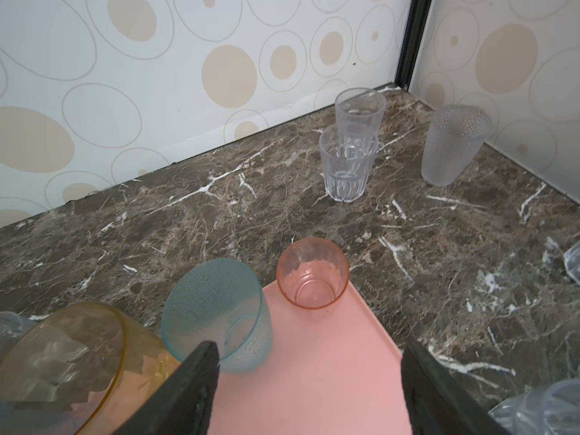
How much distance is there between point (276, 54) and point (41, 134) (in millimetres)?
413

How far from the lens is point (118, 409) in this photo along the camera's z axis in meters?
0.16

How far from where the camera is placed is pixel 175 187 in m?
0.46

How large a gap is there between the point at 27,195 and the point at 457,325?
69.9 centimetres

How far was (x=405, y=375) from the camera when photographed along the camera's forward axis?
88 mm

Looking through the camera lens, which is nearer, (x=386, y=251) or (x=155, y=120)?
(x=386, y=251)

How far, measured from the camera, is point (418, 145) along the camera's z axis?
1.473ft

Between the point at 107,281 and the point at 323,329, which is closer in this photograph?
the point at 323,329

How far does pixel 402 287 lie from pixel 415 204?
13.7 centimetres

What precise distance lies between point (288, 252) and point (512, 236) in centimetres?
31.9

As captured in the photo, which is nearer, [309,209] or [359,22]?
[309,209]

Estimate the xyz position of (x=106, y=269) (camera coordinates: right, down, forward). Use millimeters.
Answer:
(-263, 71, 375)

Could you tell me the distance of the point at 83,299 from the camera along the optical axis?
353 millimetres

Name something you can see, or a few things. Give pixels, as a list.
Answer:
- short pink glass (313, 273)
- amber glass (57, 361)
- teal glass (215, 305)

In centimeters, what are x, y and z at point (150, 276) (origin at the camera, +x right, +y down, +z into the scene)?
(-19.4, 7.7, 36.0)

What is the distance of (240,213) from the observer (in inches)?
15.98

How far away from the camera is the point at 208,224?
40.0 cm

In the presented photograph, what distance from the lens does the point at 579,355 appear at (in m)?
0.24
